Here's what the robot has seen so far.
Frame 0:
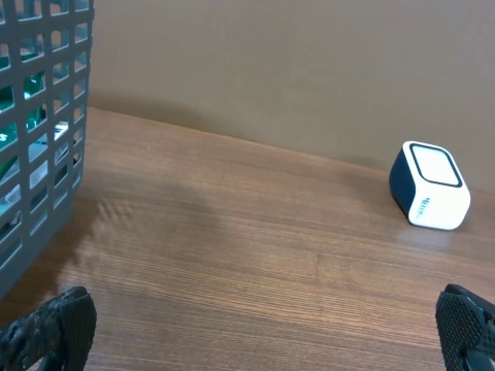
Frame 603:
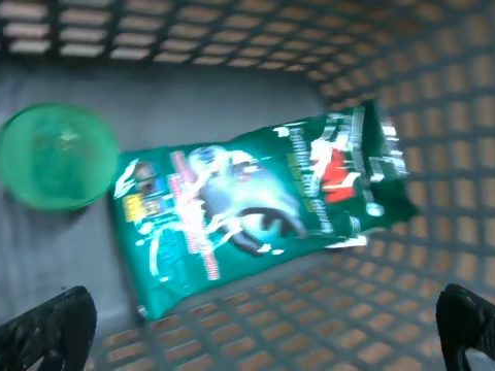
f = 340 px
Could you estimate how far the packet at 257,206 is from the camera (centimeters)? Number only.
31.4
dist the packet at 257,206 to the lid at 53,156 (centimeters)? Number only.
17.0
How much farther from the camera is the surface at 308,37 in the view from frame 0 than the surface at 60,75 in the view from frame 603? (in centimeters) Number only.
25.3
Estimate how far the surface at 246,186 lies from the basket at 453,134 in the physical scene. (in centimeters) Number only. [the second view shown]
19.5
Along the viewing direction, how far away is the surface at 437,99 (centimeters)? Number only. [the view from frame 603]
29.6
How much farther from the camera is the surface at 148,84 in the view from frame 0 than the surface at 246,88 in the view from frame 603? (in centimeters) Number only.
24.0
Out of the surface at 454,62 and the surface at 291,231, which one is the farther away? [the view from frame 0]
surface at 454,62
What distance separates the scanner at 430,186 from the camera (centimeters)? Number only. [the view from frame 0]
45.9
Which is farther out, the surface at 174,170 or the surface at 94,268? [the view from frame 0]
surface at 174,170
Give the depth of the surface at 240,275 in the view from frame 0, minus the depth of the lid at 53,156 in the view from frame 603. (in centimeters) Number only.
13.5
